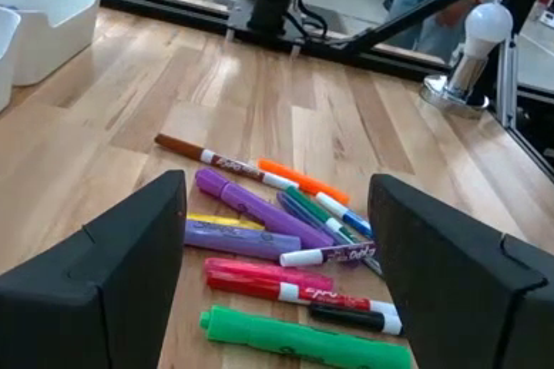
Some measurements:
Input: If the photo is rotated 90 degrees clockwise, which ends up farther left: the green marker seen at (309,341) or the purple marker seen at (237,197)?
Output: The green marker.
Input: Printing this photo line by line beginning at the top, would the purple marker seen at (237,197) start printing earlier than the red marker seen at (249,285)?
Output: Yes.
